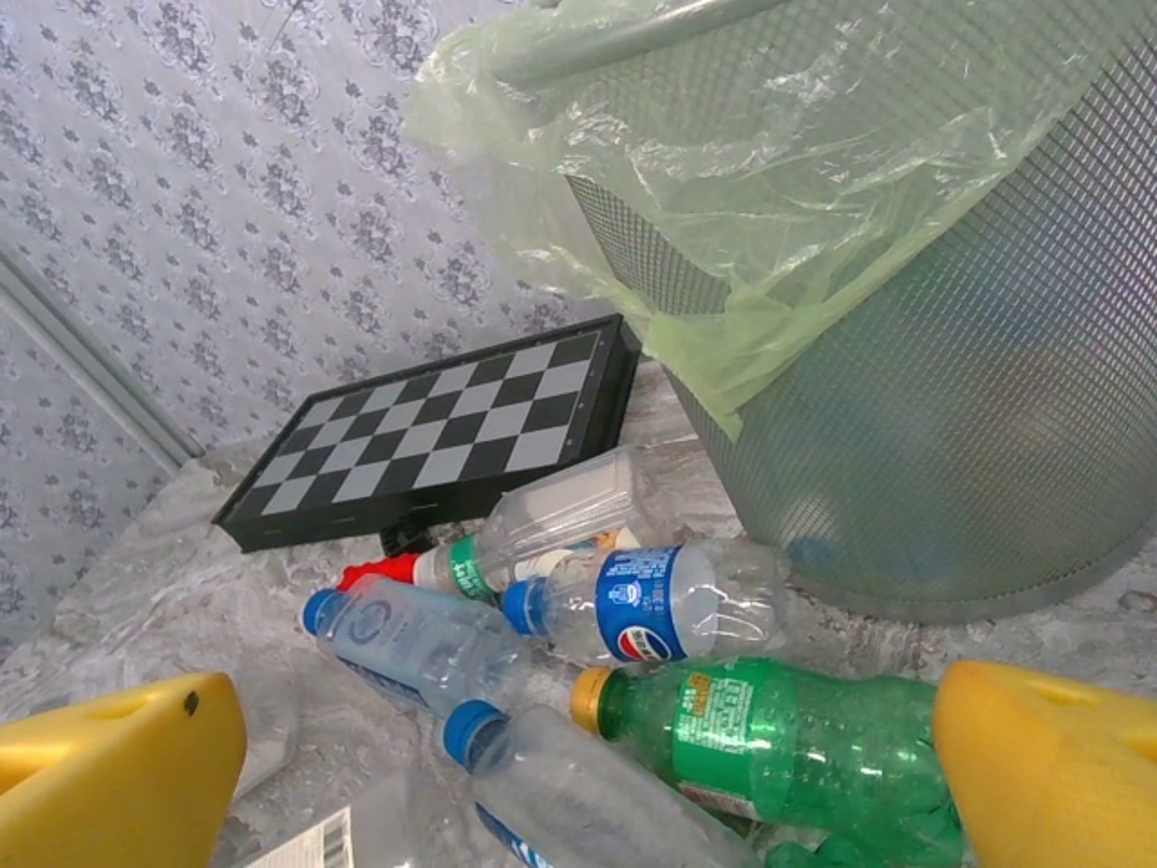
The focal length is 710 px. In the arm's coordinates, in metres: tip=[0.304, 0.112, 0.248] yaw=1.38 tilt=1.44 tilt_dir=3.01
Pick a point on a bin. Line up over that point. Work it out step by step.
Bin: at (959, 416)
Spot straight below the gripper: below the picture
Gap right in the picture ≈ 0.099 m
Gap up in the picture ≈ 0.143 m
Picture right, in the arm's axes = (cos(yaw), sin(yaw)) = (cos(1.38), sin(1.38)) = (0.190, 0.982)
Picture up, in the arm's axes = (-sin(yaw), cos(yaw)) = (-0.982, 0.190)
Move = gap right · picture right + gap up · picture up = 0.099 · (0.190, 0.982) + 0.143 · (-0.982, 0.190) = (-0.122, 0.124) m
New position = tip + move = (0.304, 0.112) + (-0.122, 0.124) = (0.182, 0.236) m
Length of the move = √((-0.122)² + 0.124²) = 0.174 m
Lined up to begin with (within 0.02 m)? 0.174 ≥ 0.02, so no
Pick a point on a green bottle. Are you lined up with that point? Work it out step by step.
Green bottle: at (794, 740)
Spot straight below the gripper: below the picture
Gap right in the picture ≈ 0.008 m
Gap up in the picture ≈ 0.092 m
Picture right, in the arm's axes = (cos(yaw), sin(yaw)) = (cos(1.38), sin(1.38)) = (0.190, 0.982)
Picture up, in the arm's axes = (-sin(yaw), cos(yaw)) = (-0.982, 0.190)
Move = gap right · picture right + gap up · picture up = 0.008 · (0.190, 0.982) + 0.092 · (-0.982, 0.190) = (-0.089, 0.025) m
New position = tip + move = (0.304, 0.112) + (-0.089, 0.025) = (0.215, 0.137) m
Length of the move = √((-0.089)² + 0.025²) = 0.092 m
Lined up (within 0.02 m)? 0.092 ≥ 0.02, so no
